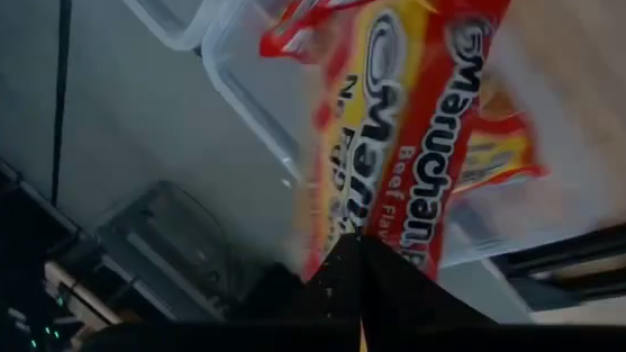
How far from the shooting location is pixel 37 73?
2.513 metres

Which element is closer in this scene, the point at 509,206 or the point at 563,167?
the point at 563,167

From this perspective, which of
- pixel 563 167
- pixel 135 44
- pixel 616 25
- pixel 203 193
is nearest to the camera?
pixel 616 25

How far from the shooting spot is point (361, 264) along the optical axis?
82mm

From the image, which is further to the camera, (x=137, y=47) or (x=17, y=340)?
(x=17, y=340)

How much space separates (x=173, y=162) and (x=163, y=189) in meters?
0.361

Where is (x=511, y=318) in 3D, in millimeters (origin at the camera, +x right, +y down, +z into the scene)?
(270, 194, 471)

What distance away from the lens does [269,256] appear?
92.83 inches

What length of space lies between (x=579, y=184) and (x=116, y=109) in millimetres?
2474

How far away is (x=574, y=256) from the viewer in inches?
14.66

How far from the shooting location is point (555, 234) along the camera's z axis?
0.373m

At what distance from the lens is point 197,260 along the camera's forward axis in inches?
105.06

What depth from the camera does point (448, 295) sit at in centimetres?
6.6

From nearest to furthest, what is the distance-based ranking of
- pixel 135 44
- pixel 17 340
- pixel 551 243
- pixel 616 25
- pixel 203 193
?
pixel 616 25, pixel 551 243, pixel 135 44, pixel 203 193, pixel 17 340

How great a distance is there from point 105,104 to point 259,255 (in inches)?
53.25

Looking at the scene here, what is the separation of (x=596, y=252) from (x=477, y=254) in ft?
0.406

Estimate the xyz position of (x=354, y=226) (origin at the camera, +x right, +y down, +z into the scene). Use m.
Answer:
(0.013, 0.016, 0.112)

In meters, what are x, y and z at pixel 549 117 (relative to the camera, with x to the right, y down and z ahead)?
(0.211, -0.052, 0.314)

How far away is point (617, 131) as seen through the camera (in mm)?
293

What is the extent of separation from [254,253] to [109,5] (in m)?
1.582

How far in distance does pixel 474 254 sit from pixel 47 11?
251.5 cm

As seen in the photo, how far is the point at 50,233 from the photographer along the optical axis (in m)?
3.413

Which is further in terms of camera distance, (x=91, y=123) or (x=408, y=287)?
(x=91, y=123)
